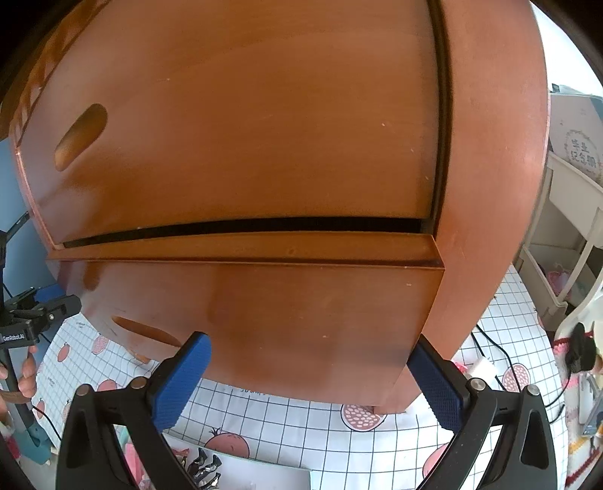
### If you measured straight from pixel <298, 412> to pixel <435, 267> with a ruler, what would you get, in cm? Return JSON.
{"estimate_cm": 27}

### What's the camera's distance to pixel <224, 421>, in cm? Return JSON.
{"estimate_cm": 24}

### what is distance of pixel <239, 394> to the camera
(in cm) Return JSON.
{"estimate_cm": 27}

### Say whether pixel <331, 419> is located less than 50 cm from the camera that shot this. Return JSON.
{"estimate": true}

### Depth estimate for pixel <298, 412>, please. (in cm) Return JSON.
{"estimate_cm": 25}

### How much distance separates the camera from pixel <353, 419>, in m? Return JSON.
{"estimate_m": 0.23}

